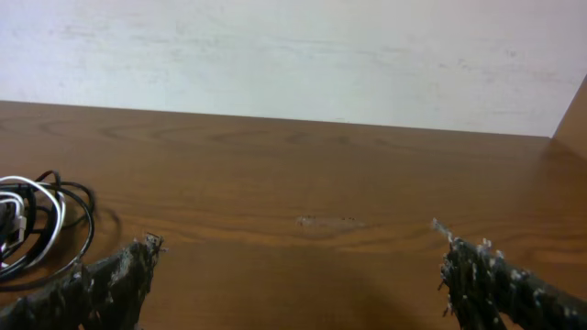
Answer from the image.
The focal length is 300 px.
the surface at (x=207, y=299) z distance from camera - 261 millimetres.
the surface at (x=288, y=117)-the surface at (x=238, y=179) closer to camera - The surface at (x=238, y=179).
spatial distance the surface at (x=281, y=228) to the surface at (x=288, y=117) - 312 millimetres.
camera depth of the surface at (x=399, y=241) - 336 millimetres.
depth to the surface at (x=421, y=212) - 384 millimetres.
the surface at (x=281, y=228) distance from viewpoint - 341 millimetres.
